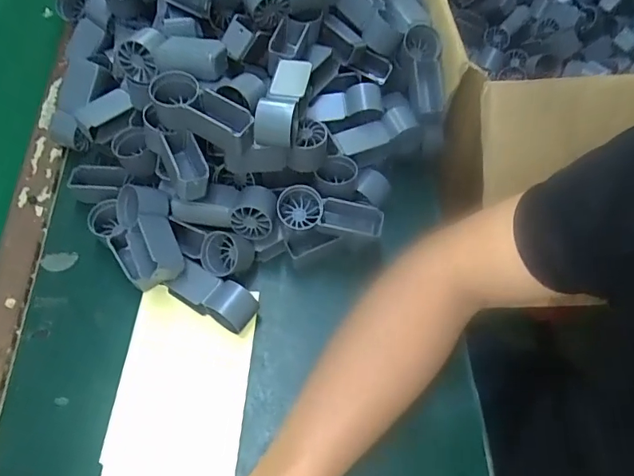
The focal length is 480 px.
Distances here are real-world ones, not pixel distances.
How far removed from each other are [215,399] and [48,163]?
32.2 centimetres

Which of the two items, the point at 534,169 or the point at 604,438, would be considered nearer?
the point at 604,438

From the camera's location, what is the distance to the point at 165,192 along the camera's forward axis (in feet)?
1.502

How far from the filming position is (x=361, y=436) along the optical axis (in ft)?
1.159

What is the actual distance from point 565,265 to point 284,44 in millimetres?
333

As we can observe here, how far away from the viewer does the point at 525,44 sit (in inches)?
28.77

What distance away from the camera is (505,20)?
769mm

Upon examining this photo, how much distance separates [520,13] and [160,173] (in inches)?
25.67

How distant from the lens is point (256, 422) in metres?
0.397

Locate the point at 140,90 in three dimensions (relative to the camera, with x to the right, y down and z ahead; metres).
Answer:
(-0.163, -0.137, 0.447)

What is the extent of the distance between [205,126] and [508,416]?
1.315 ft

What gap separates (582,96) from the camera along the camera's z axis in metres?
0.437

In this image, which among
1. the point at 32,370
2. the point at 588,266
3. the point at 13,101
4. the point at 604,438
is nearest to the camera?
the point at 588,266

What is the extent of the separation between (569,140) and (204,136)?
325mm

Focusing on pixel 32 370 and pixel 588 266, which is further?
pixel 32 370

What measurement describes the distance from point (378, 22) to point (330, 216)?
218mm

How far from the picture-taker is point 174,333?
0.430 m

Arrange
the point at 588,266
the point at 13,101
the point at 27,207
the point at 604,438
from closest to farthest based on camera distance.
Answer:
the point at 588,266, the point at 604,438, the point at 27,207, the point at 13,101

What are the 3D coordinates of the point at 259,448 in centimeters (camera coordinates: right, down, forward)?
(-4.6, 16.9, 38.8)

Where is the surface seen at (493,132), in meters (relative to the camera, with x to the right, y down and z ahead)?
(0.159, -0.096, 0.436)

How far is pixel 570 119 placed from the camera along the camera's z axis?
434 millimetres

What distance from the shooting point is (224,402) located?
399mm
